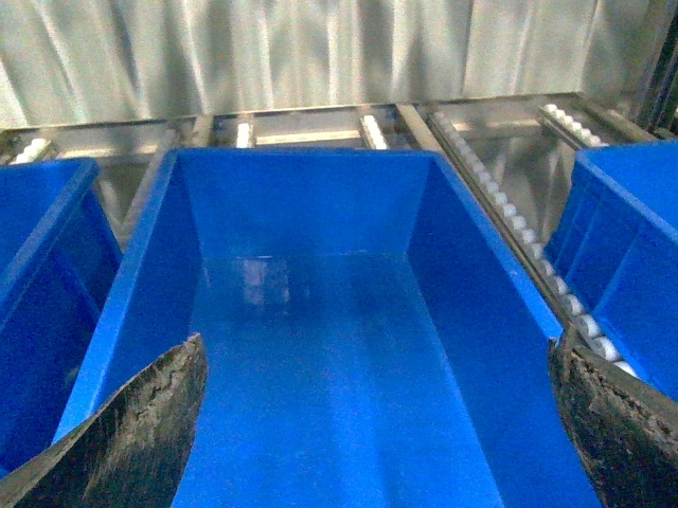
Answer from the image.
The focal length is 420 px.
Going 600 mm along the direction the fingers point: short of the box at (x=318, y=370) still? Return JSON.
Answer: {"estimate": false}
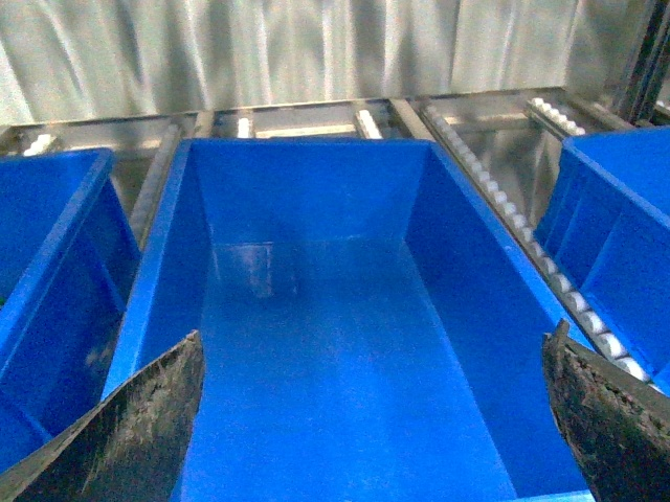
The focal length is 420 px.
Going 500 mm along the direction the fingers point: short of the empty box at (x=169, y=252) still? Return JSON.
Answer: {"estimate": false}
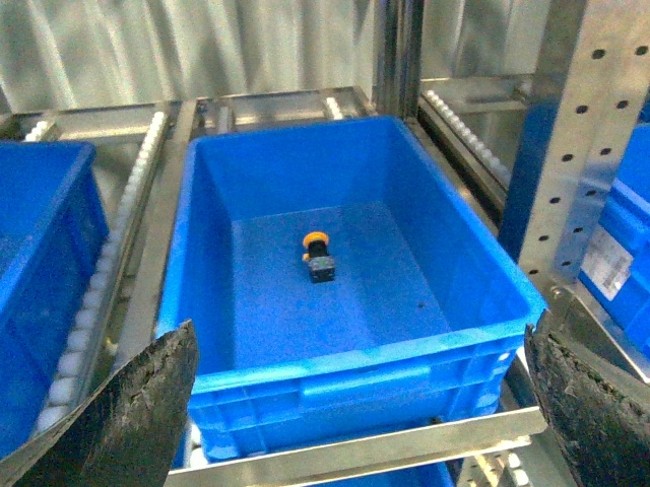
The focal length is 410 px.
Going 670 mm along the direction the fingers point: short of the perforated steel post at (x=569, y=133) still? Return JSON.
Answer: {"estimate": false}
